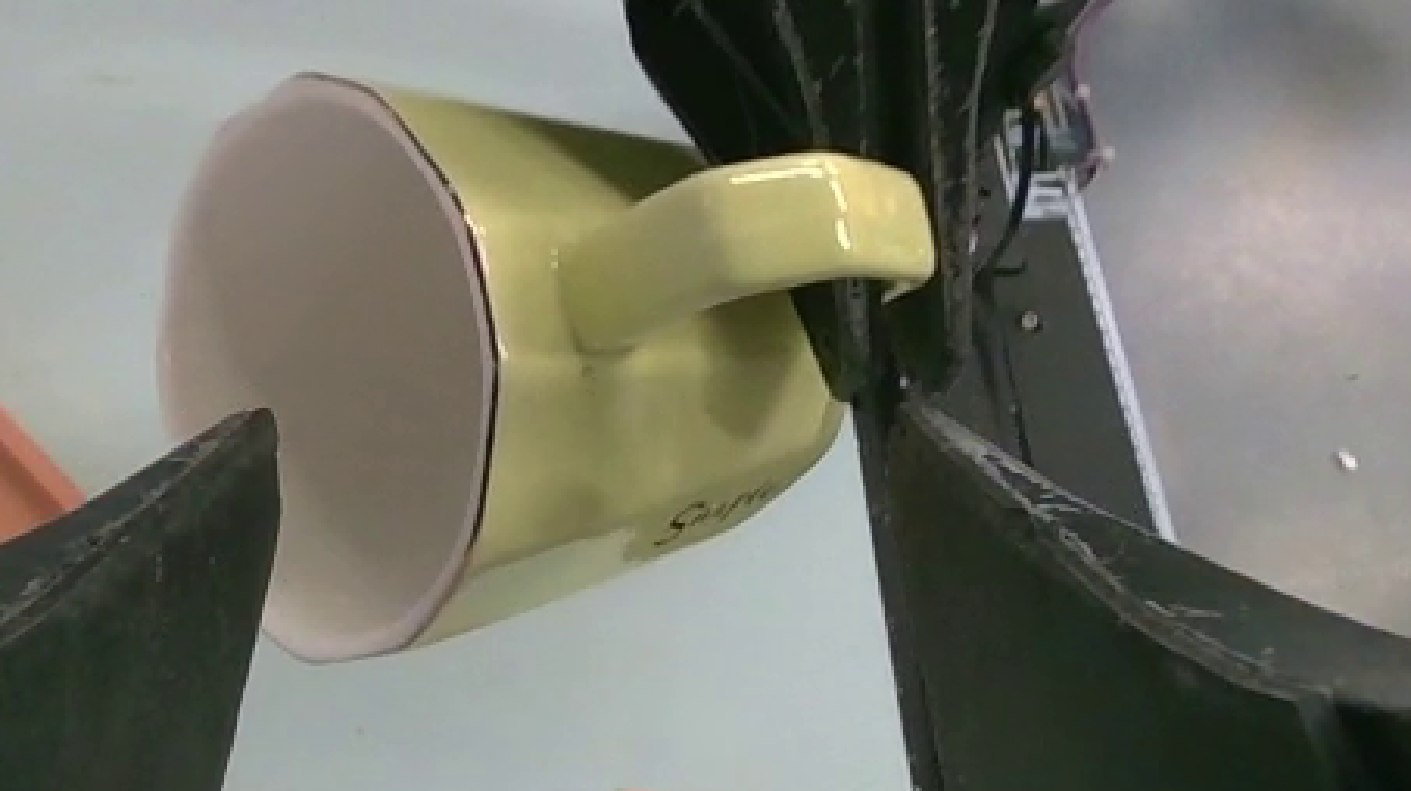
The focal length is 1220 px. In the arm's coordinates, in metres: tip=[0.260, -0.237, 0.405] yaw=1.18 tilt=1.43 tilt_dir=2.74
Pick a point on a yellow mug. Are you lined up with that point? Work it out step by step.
Yellow mug: at (518, 337)
Spot straight below the gripper: (573, 480)
Error right in the image ≈ -0.008 m
Error up in the image ≈ 0.012 m
Image right, in the arm's axes = (cos(yaw), sin(yaw)) = (cos(1.18), sin(1.18)) = (0.381, 0.925)
Image up, in the arm's axes = (-sin(yaw), cos(yaw)) = (-0.925, 0.381)
Move = error right * image right + error up * image up = -0.008 * (0.381, 0.925) + 0.012 * (-0.925, 0.381) = (-0.014, -0.003) m
Goal = tip + move = (0.260, -0.237) + (-0.014, -0.003) = (0.246, -0.240) m
Distance to move = sqrt((-0.014)^2 + (-0.003)^2) = 0.014 m
Lined up (within 0.02 m)? 0.014 < 0.02, so yes
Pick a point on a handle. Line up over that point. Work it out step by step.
Handle: at (749, 228)
Spot straight below the gripper: (573, 480)
Error right in the image ≈ 0.019 m
Error up in the image ≈ 0.021 m
Image right, in the arm's axes = (cos(yaw), sin(yaw)) = (cos(1.18), sin(1.18)) = (0.381, 0.925)
Image up, in the arm's axes = (-sin(yaw), cos(yaw)) = (-0.925, 0.381)
Move = error right * image right + error up * image up = 0.019 * (0.381, 0.925) + 0.021 * (-0.925, 0.381) = (-0.012, 0.026) m
Goal = tip + move = (0.260, -0.237) + (-0.012, 0.026) = (0.248, -0.211) m
Distance to move = sqrt((-0.012)^2 + 0.026^2) = 0.029 m
Lined up to begin with (within 0.02 m)? 0.029 >= 0.02, so no
